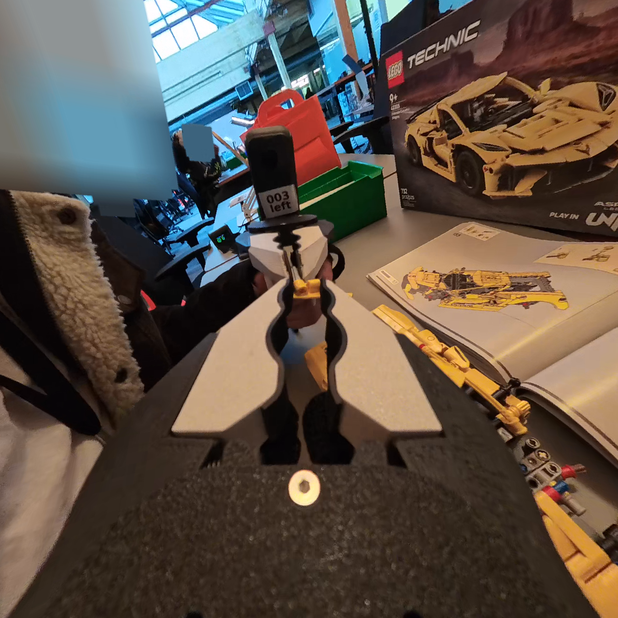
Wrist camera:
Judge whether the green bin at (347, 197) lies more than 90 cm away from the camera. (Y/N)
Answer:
N
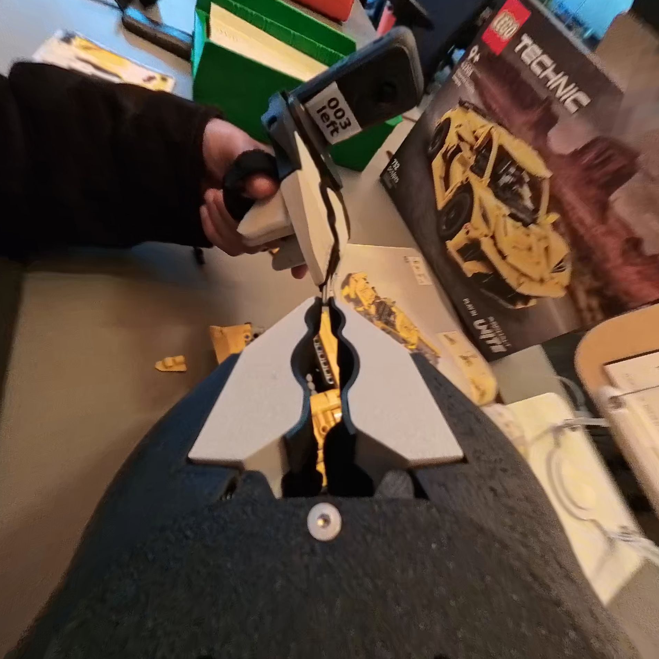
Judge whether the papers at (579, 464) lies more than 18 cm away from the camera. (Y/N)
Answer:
Y
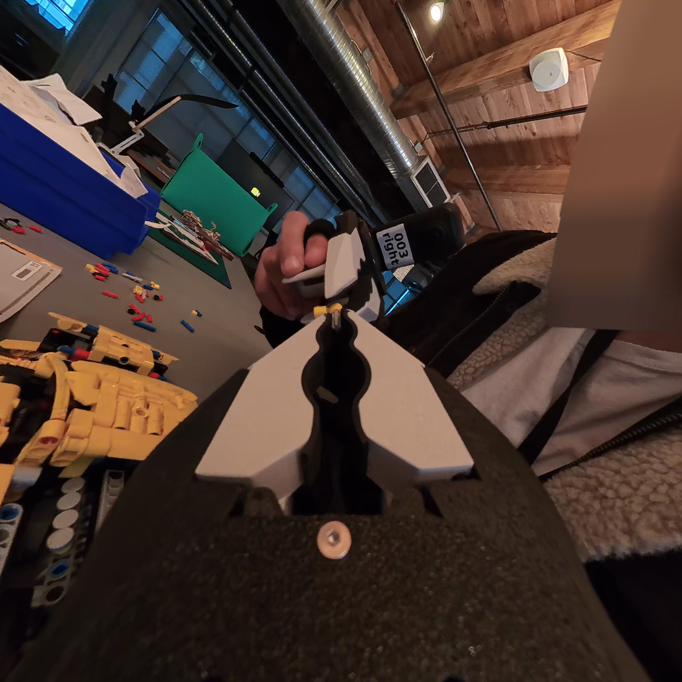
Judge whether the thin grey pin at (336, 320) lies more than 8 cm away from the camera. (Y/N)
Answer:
Y
